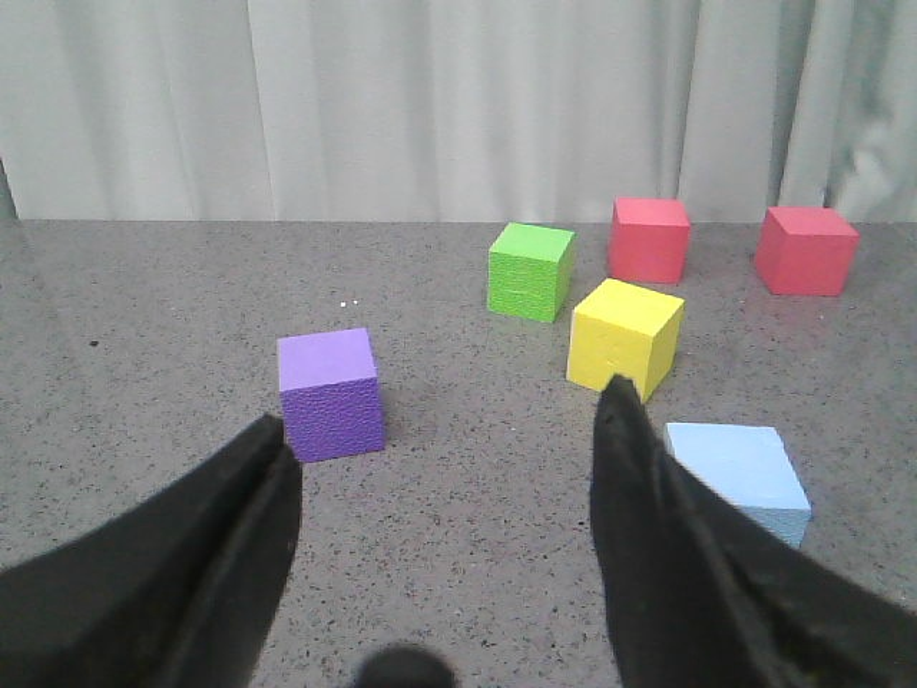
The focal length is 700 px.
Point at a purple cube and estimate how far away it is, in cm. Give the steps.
Location: (330, 379)
Endpoints: (321, 332), (338, 456)
Size in pixels = sqrt((338 - 321)**2 + (456 - 332)**2) = 125 px
Real size ~ 8.3 cm
Distance from the camera = focal length * real size / size in pixels = 700 * 8.3 / 125 = 46.5 cm
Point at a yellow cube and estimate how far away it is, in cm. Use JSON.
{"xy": [625, 326], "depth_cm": 48.2}
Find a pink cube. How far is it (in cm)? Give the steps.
Location: (807, 247)
Endpoints: (806, 207), (806, 294)
Size in pixels = 294 - 207 = 87 px
Real size ~ 8.0 cm
Distance from the camera = focal length * real size / size in pixels = 700 * 8.0 / 87 = 64.4 cm
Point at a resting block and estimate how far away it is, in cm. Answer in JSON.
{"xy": [740, 462], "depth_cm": 37.3}
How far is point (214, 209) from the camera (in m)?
0.785
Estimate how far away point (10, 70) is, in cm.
71.8
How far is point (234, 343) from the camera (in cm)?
57.8
